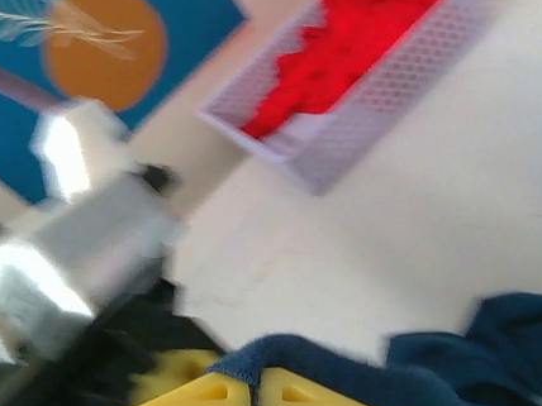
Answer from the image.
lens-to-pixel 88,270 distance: 117 mm
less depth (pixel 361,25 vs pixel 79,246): pixel 79,246
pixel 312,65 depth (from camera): 734 mm
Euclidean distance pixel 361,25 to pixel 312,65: 89 mm
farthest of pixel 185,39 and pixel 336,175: pixel 185,39
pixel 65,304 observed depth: 125 mm
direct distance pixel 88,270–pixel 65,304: 16 mm
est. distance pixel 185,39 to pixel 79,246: 633 mm
